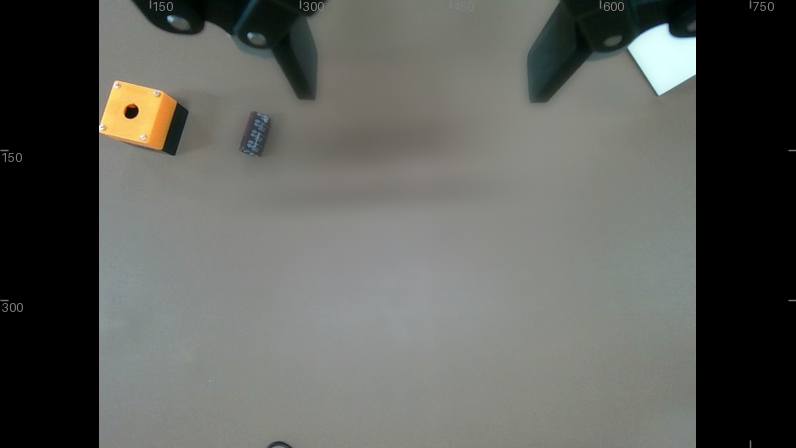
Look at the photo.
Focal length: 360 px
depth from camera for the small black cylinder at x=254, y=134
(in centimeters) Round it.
53
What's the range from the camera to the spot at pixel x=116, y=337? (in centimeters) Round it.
53
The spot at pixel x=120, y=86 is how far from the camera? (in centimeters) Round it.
50
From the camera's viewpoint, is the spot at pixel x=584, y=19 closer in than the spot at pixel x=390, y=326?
yes
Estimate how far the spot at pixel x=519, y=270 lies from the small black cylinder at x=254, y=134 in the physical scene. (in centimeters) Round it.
44
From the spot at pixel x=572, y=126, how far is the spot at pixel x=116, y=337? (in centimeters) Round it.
76
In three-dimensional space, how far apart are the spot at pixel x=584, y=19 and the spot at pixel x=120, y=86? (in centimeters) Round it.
61
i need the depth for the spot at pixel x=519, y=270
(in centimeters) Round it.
54
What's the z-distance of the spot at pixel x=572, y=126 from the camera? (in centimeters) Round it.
56
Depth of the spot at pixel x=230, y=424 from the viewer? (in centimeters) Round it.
51
